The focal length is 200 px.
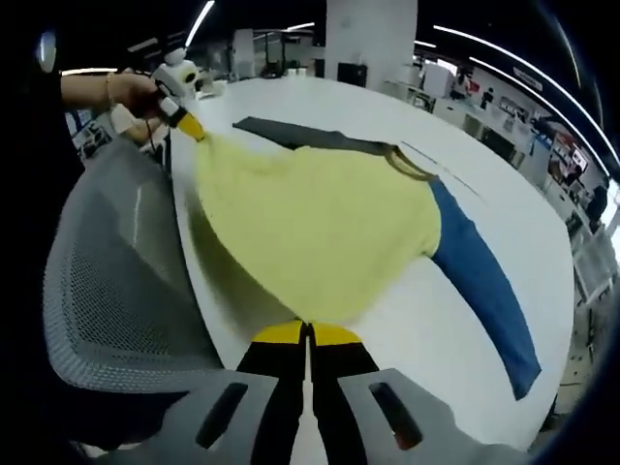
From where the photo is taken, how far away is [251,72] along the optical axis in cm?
412.4

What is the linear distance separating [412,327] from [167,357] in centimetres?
25.1

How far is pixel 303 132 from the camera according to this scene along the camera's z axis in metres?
0.487

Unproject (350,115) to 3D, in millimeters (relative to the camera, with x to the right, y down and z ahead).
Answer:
(148, -399, 612)

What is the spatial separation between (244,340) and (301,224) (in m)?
0.164

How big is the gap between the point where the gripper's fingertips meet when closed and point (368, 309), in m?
0.097

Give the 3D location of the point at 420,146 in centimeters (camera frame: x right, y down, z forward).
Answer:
(32.5, -24.4, 48.5)

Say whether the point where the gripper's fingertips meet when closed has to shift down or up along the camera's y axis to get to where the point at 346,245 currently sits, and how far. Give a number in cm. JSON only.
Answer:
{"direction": "up", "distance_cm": 3.9}

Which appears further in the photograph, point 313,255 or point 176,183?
point 176,183

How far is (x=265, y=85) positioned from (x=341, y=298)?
4.518 feet

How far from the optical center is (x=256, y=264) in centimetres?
23.0

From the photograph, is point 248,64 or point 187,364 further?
point 248,64

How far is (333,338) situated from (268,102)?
0.898 m

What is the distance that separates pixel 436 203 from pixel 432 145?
324mm

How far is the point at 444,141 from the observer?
54.6 centimetres

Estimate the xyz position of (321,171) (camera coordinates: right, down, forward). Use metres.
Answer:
(0.025, -0.108, 0.357)

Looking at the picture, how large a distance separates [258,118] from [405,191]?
1.658 ft

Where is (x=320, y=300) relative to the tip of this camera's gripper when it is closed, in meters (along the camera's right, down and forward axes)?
(0.002, 0.017, 0.080)

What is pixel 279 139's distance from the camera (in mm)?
456

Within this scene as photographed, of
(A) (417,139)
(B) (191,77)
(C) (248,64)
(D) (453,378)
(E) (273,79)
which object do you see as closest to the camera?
(D) (453,378)

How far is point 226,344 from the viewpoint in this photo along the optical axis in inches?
6.88

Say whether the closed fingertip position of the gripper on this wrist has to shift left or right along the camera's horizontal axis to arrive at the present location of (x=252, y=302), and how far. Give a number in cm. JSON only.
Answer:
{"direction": "left", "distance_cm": 7.0}

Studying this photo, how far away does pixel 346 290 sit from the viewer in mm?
215

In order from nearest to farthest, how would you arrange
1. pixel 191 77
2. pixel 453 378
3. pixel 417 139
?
pixel 453 378
pixel 191 77
pixel 417 139

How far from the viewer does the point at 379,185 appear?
0.340 meters

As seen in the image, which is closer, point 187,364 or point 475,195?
point 187,364

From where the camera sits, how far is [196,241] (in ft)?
0.850
